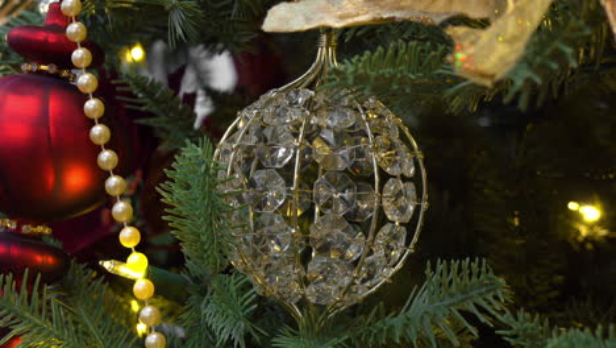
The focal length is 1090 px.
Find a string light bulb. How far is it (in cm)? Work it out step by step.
Pixel: (121, 269)
Endpoints: (99, 262), (142, 277)
Apparent span = √((142 - 99)² + (277 - 262)²) = 46 px
Actual span ≈ 1.9 cm
Distance = focal length · actual span / apparent span = 1090 · 1.9 / 46 = 45.0 cm
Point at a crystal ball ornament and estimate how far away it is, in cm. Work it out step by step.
Pixel: (321, 193)
Endpoints: (324, 34), (334, 309)
Apparent span = √((334 - 324)² + (309 - 34)²) = 275 px
Actual span ≈ 10.8 cm
Distance = focal length · actual span / apparent span = 1090 · 10.8 / 275 = 42.8 cm
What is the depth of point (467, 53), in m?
0.35
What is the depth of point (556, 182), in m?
0.54
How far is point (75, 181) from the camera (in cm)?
45.7
